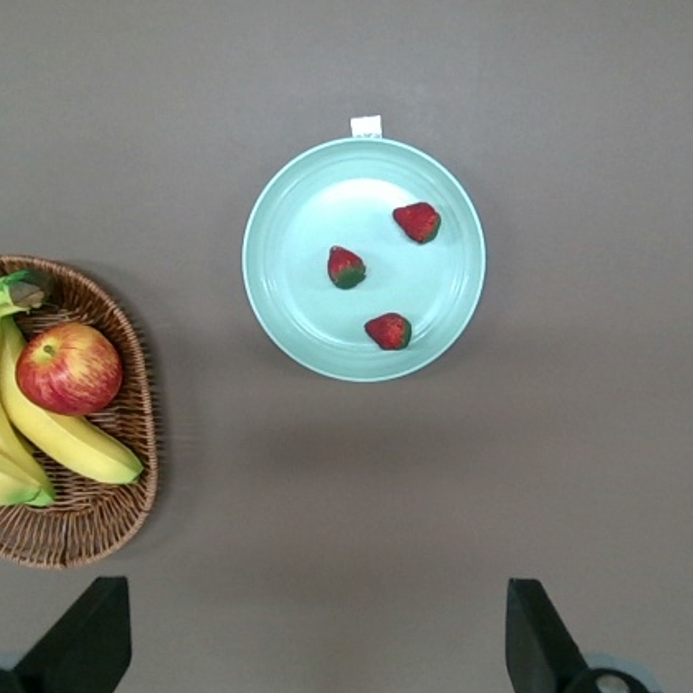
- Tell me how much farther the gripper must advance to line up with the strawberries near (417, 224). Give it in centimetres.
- About 35.7 centimetres
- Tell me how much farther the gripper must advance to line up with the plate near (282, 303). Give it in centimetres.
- About 38.4 centimetres
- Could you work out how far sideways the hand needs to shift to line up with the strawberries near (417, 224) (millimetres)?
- Right: 55 millimetres
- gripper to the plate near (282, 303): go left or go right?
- Left
